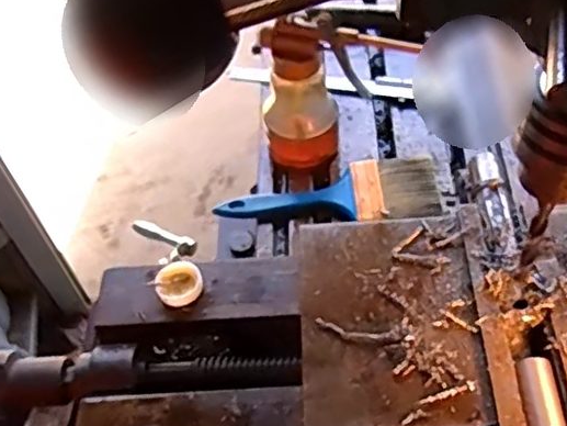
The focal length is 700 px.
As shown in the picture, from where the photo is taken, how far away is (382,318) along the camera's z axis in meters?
0.43

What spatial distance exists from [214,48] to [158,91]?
14 mm

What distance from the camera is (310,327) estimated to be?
0.43 meters

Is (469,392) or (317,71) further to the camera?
(317,71)

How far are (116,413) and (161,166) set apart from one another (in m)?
1.40

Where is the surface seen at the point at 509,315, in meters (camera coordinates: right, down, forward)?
(0.139, 0.063, 0.418)

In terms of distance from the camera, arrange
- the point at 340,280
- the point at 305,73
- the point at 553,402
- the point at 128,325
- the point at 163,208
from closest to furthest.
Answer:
the point at 553,402 < the point at 340,280 < the point at 128,325 < the point at 305,73 < the point at 163,208

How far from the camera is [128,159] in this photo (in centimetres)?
186.4

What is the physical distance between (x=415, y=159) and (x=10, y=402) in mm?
385

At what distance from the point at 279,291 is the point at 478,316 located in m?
0.14

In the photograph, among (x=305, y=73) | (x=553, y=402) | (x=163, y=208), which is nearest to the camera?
(x=553, y=402)

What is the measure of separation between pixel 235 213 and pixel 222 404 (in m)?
0.21

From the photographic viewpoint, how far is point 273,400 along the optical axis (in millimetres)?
446

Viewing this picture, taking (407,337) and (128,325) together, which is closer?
(407,337)

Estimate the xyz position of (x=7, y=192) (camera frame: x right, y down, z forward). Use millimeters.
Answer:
(-507, -36, 1325)

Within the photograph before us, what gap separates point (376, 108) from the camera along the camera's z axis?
713 mm

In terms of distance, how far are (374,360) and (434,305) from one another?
5.4cm

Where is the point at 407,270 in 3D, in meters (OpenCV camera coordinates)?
(0.081, 0.037, 0.448)

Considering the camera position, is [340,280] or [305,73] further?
[305,73]

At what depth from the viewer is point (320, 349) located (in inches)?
16.69

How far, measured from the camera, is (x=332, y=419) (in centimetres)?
39.6

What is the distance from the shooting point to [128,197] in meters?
1.83

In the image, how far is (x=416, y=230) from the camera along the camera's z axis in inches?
18.25
